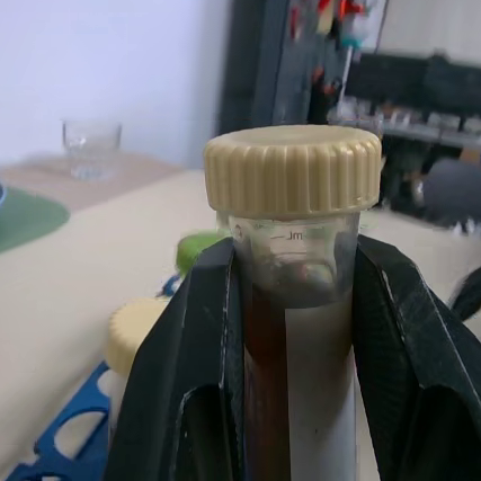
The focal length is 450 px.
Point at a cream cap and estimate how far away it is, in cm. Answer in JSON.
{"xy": [273, 171], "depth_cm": 7.3}
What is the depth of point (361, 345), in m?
0.081
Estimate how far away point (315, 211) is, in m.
0.074
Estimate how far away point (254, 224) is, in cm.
7.9
